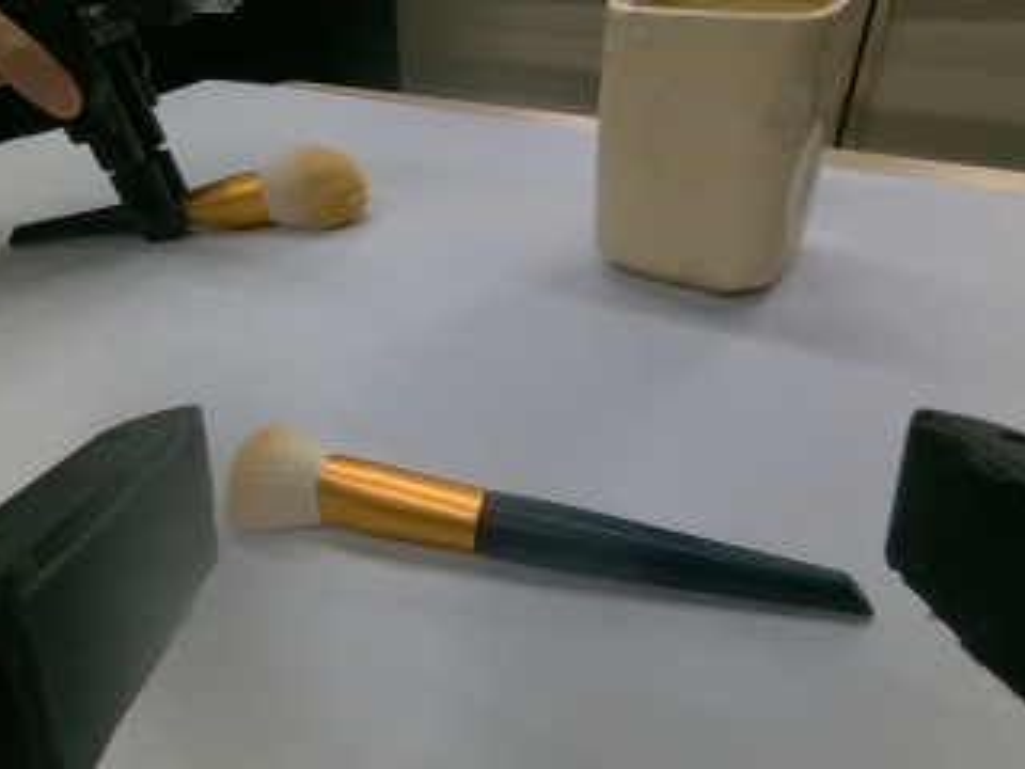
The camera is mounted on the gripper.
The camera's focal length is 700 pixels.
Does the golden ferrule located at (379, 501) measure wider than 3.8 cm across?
No.
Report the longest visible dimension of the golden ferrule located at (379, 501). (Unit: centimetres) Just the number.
4.5
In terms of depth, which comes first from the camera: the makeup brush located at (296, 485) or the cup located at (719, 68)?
makeup brush
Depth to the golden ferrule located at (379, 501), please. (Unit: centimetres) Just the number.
19.0
